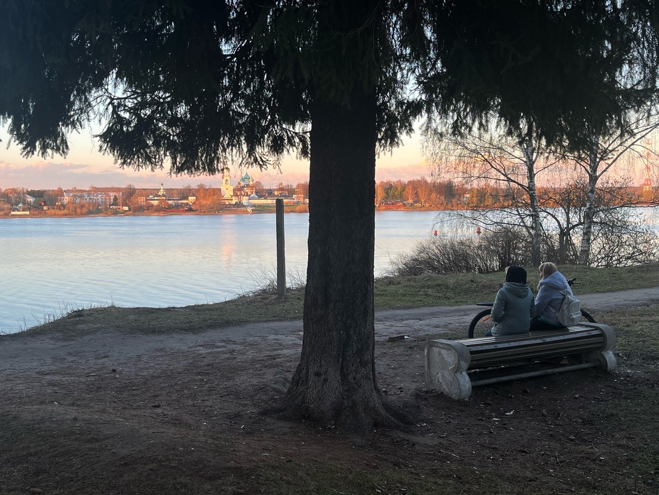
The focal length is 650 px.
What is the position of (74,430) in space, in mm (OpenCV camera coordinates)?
(-1857, 1326, 4765)

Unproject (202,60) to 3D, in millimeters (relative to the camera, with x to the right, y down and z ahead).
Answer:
(-1029, -1514, 5266)

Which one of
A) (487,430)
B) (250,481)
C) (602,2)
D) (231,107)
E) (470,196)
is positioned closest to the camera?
(250,481)

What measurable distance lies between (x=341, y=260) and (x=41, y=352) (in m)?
5.74

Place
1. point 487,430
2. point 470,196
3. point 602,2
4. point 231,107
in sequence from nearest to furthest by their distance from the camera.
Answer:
1. point 602,2
2. point 487,430
3. point 231,107
4. point 470,196

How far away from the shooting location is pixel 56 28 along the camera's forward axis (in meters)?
4.78

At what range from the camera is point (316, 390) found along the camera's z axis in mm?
5598

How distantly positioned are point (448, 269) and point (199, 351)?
1502 centimetres

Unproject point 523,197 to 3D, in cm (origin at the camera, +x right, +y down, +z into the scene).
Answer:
(718, -184, 2421)

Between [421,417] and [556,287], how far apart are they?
2.41 metres

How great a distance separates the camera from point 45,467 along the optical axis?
163 inches

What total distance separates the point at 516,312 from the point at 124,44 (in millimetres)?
4600

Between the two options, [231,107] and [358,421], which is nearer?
[358,421]

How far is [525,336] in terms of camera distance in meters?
6.67

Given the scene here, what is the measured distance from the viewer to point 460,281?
1645 cm

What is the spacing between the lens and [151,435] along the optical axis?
461 cm

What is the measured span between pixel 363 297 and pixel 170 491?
237cm

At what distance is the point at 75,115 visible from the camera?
6.20 m

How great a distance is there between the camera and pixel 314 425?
541 centimetres

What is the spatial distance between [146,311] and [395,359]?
6.38 metres

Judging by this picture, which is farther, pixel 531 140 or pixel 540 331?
pixel 540 331

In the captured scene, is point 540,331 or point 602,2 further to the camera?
point 540,331

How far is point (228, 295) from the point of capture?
2215cm
